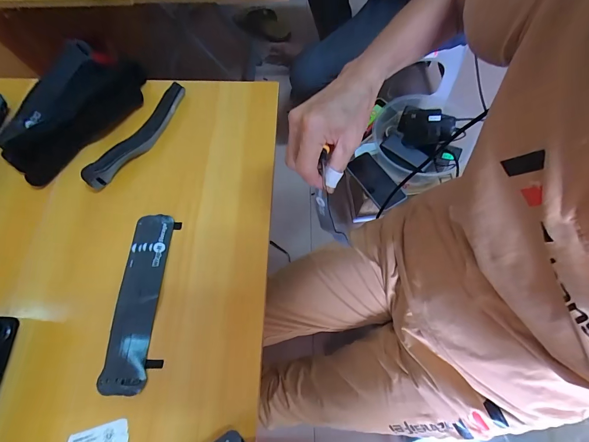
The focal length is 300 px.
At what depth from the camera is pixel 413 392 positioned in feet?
1.354

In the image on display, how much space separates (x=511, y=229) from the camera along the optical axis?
264mm

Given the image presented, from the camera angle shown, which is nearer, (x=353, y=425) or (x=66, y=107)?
(x=66, y=107)

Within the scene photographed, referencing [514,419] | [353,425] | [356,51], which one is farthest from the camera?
[356,51]

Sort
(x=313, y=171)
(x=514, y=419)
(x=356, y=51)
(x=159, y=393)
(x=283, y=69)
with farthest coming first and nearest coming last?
(x=283, y=69), (x=356, y=51), (x=514, y=419), (x=159, y=393), (x=313, y=171)

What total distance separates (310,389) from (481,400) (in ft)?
0.815

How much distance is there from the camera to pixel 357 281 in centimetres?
47.4

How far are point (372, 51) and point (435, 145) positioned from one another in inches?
19.79

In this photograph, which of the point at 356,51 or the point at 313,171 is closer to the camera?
the point at 313,171

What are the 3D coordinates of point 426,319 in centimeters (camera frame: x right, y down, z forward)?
(17.0, 12.6, 38.9)

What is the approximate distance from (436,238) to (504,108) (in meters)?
0.170

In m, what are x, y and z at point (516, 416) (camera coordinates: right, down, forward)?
(0.260, 0.229, 0.353)

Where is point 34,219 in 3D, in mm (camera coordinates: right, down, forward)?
(-365, -3, 423)

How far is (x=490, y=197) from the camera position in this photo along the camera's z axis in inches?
10.93

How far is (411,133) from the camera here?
2.387 ft

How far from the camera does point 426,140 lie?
0.728m

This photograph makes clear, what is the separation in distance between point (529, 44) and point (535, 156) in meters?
0.083

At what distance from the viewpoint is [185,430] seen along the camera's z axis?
301 millimetres

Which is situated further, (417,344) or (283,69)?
(283,69)

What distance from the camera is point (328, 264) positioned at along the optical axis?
0.480m

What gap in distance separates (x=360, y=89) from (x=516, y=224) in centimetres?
18.1

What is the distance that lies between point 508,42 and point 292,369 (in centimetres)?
54.3

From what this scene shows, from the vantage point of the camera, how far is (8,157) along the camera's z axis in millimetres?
402
